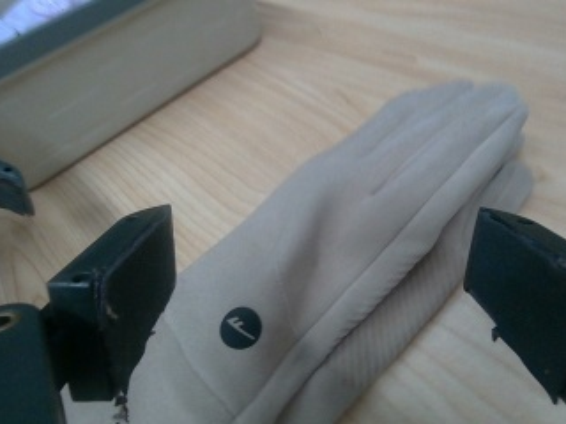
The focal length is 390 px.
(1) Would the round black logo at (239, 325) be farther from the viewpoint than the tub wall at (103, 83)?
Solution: no
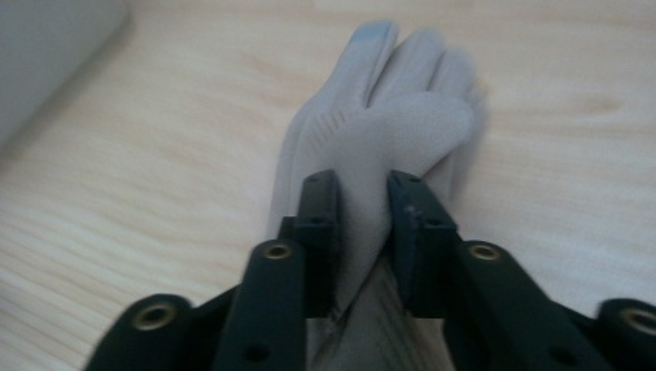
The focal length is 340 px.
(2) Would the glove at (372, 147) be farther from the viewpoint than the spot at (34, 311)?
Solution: no
